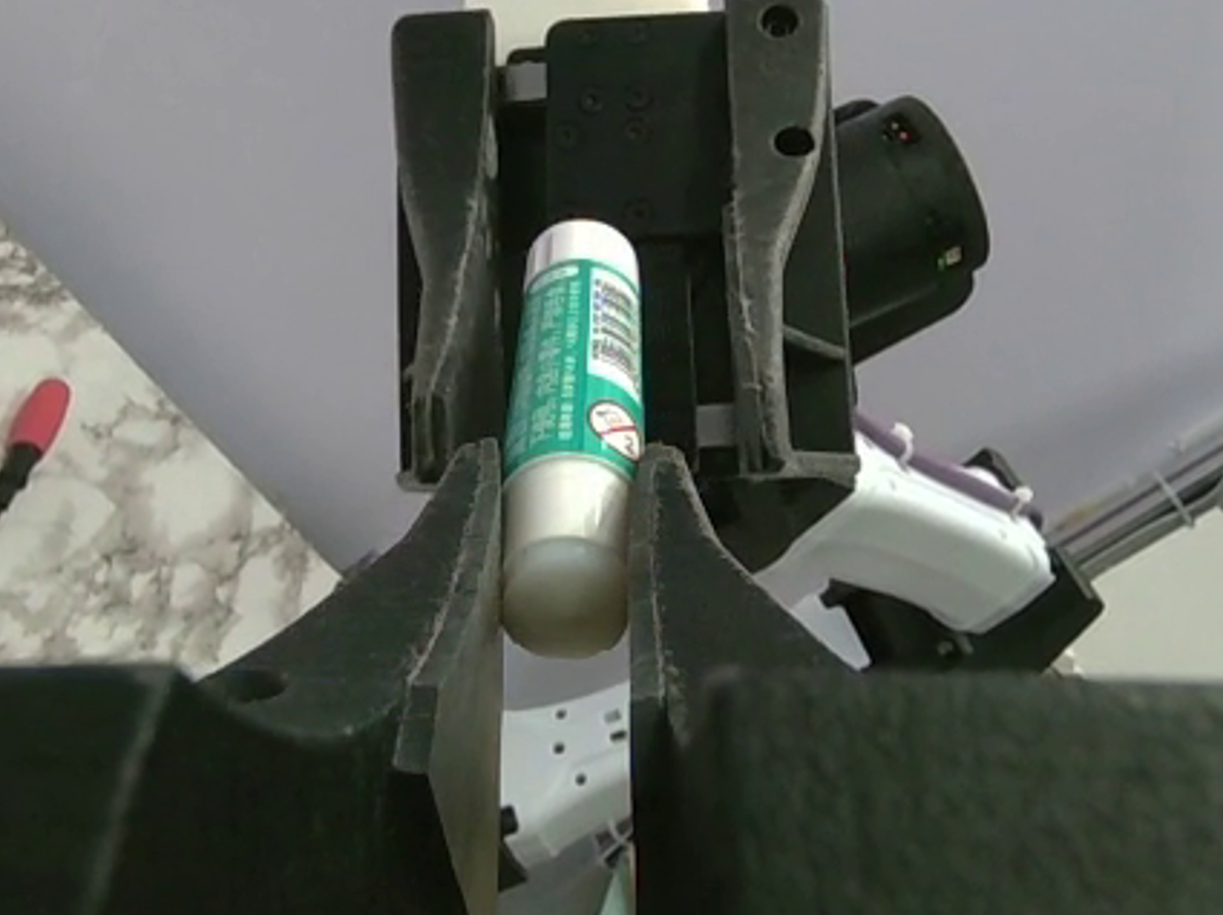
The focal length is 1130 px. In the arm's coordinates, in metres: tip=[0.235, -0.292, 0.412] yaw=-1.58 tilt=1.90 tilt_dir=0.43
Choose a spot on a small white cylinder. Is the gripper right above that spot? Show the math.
Small white cylinder: at (576, 389)
Going straight down, the gripper lands at: (577, 473)
Gap right in the image ≈ -0.007 m
Gap up in the image ≈ 0.010 m
Image right, in the arm's axes = (cos(yaw), sin(yaw)) = (cos(-1.58), sin(-1.58)) = (-0.009, -1.000)
Image up, in the arm's axes = (-sin(yaw), cos(yaw)) = (1.000, -0.009)
Move = gap right × image right + gap up × image up = -0.007 × (-0.009, -1.000) + 0.010 × (1.000, -0.009) = (0.010, 0.007) m
New position = tip + move = (0.235, -0.292) + (0.010, 0.007) = (0.245, -0.285) m
Distance to move = √(0.010² + 0.007²) = 0.012 m
Lined up (within 0.02 m)? 0.012 < 0.02, so yes
